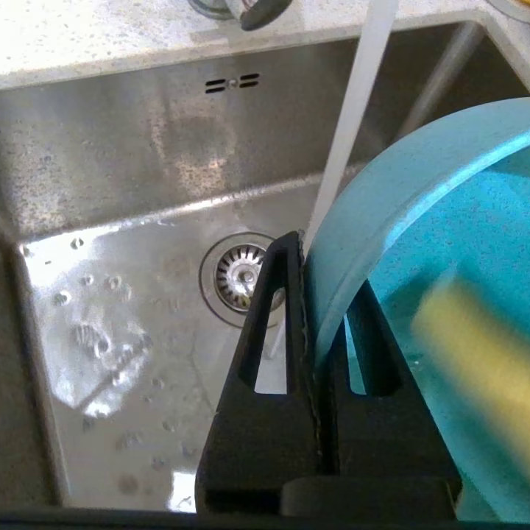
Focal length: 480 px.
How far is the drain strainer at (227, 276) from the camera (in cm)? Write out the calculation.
Physical size ≈ 9.8 cm
Edges: (215, 314), (243, 232)
Size in the image = √((243 − 215)² + (314 − 232)²) = 87 px
Distance = focal length × physical size / size in the image = 480 × 9.8 / 87 = 54.1 cm
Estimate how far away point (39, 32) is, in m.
0.372
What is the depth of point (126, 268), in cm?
51.2
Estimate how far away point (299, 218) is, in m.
0.561
